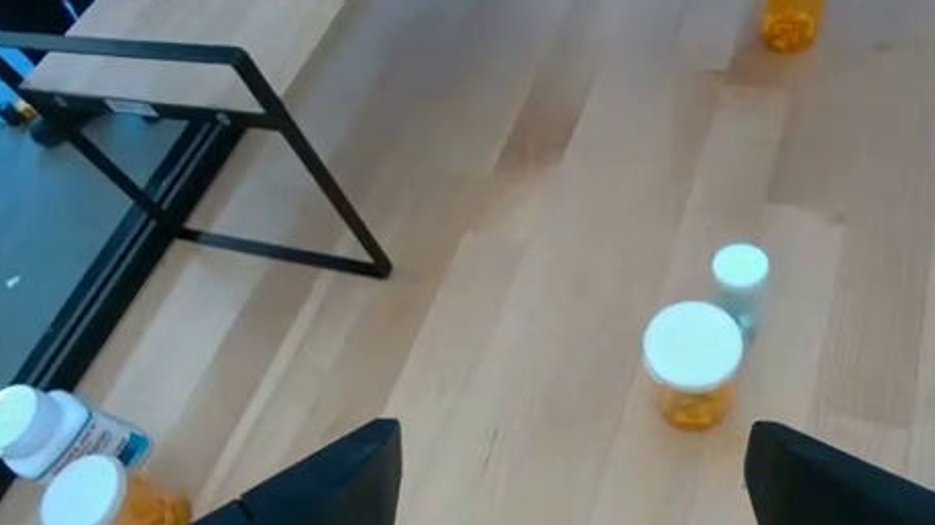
Which way would a fan aimed from the white bottle at (39, 430) at the smaller white-capped bottle at (740, 265) push the air, right or left as seen by the camera? -> Right.
To move the view from the white bottle at (39, 430) over to the white cap at (695, 336), should the frame pan right or left? -> Right.
The white cap at (695, 336) never gets reached by a sideways scan starting at the image centre if the scan goes which way, right or left? -> Left.
If the gripper's lateral error is its position minus the smaller white-capped bottle at (740, 265)'s, with rightward positive in the camera view, is that error negative or positive? -> Negative.
